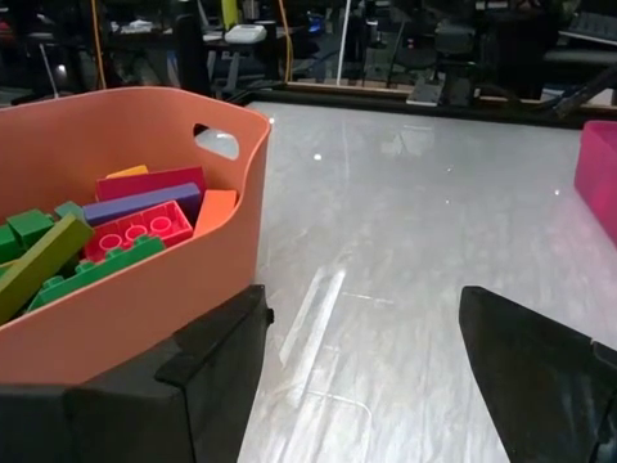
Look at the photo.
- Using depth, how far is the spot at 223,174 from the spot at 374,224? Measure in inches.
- About 5.9 in apart.
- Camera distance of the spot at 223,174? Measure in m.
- Around 0.327 m.
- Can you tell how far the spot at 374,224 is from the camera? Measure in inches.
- Depth: 15.4 in.
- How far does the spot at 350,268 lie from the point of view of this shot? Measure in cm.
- About 33.5 cm.
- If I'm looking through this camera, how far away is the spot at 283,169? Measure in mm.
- I'd estimate 500 mm.
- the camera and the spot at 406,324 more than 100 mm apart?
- Yes
